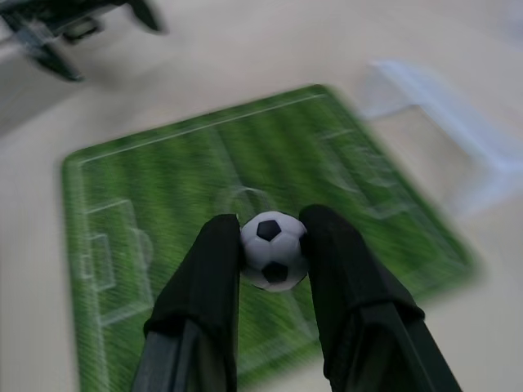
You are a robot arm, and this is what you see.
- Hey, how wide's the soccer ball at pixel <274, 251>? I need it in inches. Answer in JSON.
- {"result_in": 0.6}
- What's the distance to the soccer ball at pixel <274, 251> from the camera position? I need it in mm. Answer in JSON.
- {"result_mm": 84}
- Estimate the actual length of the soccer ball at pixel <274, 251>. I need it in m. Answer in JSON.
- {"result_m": 0.022}
